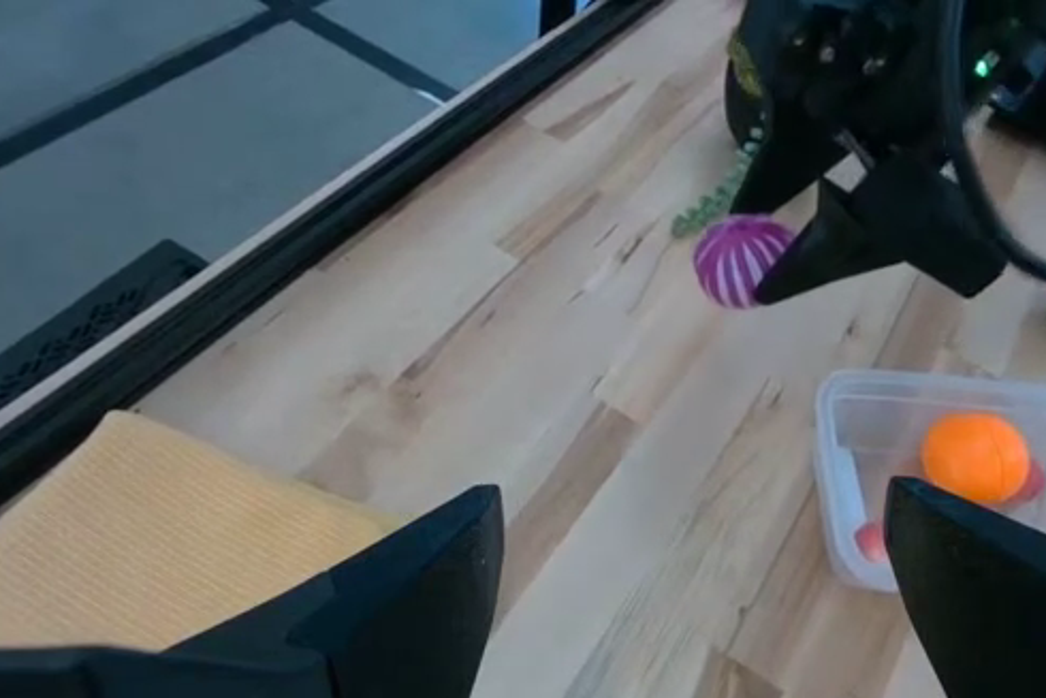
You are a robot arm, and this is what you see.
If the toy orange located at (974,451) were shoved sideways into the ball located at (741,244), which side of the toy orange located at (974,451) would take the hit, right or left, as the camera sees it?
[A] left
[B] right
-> A
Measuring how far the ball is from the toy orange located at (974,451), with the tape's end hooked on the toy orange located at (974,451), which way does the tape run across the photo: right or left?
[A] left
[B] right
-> A
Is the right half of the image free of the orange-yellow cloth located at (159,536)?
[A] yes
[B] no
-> A
